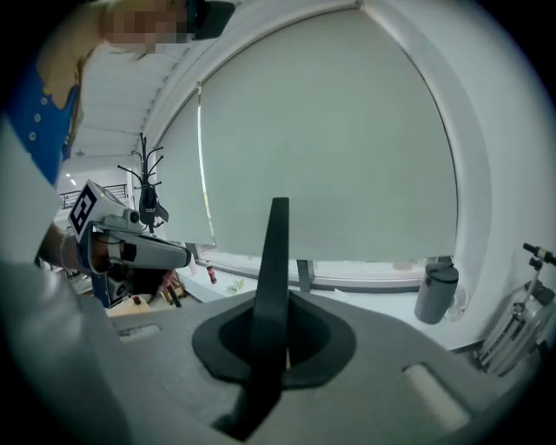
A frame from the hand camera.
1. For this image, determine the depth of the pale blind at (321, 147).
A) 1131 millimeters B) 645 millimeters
B
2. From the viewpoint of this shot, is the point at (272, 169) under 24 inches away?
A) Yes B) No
B
